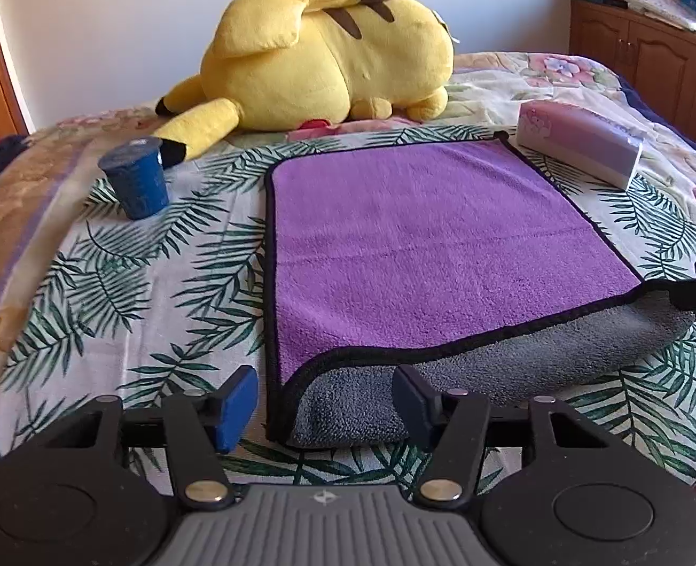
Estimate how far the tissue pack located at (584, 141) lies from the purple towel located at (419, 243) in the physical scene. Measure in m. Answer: about 0.27 m
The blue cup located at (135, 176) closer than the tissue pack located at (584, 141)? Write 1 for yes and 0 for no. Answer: 1
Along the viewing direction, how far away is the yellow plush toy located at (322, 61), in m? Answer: about 0.50 m
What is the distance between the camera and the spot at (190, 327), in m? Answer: about 0.25 m
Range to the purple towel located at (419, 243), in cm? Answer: about 30 cm
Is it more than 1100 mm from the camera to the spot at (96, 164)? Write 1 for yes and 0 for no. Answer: 0
